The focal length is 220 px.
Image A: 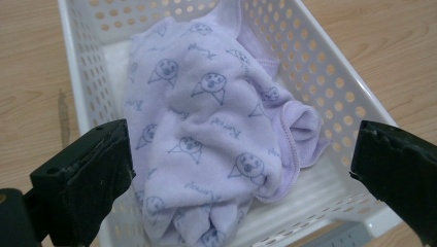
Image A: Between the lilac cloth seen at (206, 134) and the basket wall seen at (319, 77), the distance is 124 millimetres.
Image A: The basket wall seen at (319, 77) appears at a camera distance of 214 millimetres.
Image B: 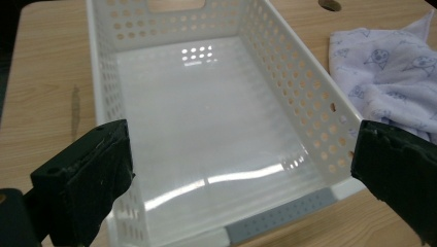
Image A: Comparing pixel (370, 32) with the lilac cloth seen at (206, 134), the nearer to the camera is the lilac cloth seen at (206, 134).
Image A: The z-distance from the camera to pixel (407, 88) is 286 millimetres.
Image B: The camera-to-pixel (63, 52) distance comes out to 307 millimetres.
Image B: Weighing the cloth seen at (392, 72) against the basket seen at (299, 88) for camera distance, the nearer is the basket.
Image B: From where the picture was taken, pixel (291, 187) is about 237 millimetres away.
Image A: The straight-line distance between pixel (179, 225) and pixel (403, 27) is 418 millimetres.
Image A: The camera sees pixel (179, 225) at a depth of 164 millimetres.
